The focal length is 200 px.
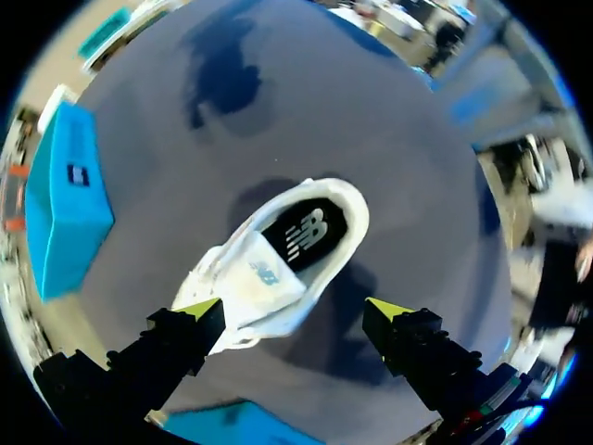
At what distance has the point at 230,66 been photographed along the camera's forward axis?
0.799 ft

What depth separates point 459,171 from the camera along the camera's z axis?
253 mm

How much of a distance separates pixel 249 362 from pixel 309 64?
1.630 feet

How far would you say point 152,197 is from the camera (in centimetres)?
24.3

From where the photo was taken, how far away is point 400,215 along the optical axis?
9.87 inches

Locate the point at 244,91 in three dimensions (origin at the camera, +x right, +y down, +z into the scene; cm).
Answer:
(-7.9, -21.2, 24.5)

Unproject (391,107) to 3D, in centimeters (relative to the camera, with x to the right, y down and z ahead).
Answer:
(15.9, -19.8, 25.0)

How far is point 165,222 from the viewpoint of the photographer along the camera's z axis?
0.244 meters

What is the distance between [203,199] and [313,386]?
0.344 metres

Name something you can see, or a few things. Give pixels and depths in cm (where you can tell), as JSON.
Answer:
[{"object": "tongue", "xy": [264, 279]}, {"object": "dark insole", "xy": [306, 233], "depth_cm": 20.3}]

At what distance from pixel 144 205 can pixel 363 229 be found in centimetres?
31.1

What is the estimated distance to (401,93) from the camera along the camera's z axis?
9.84 inches

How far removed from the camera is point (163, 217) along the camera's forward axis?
9.61 inches

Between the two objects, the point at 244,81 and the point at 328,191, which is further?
the point at 244,81

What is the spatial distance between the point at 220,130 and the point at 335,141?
0.542 ft

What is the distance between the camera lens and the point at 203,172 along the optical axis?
0.245 meters

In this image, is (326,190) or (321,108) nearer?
(326,190)
